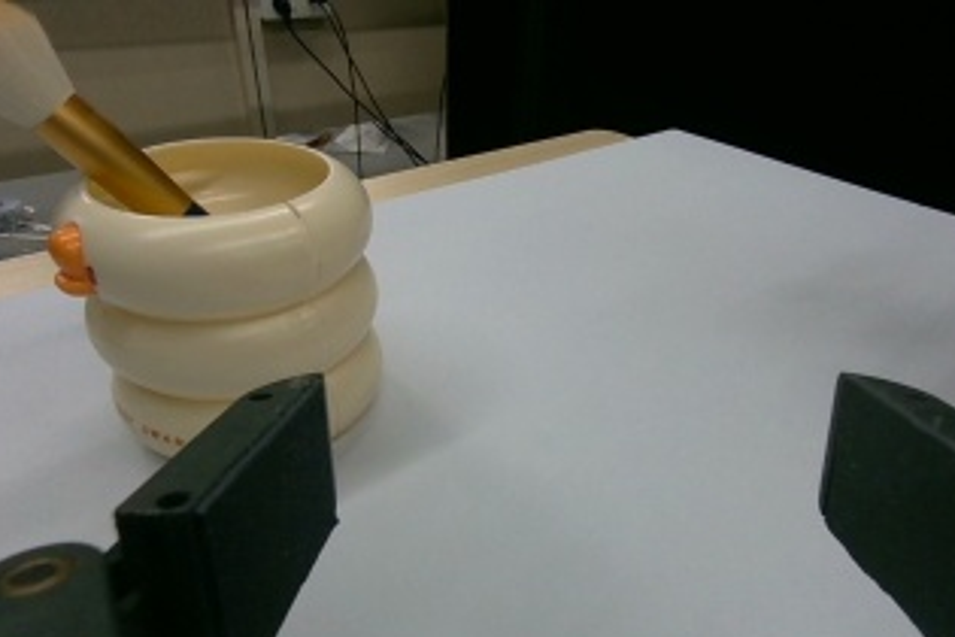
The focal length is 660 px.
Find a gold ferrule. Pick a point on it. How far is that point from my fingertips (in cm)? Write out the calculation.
Where the fingertips would meet: at (583, 407), depth ≈ 11.4 cm
Gold ferrule: at (80, 131), depth ≈ 20.8 cm
Ahead = object depth - fingertip depth = 20.8 - 11.4 = 9.4 cm
Right of the fingertips ≈ -15.2 cm
Down from the fingertips ≈ -8.2 cm
Straight-line distance = sqrt(ahead^2 + right^2 + down^2) = sqrt(9.4^2 + (-15.2)^2 + (-8.2)^2) = 19.7 cm
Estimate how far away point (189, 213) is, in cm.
23.2
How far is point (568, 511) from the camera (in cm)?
24.8
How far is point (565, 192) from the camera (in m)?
0.53
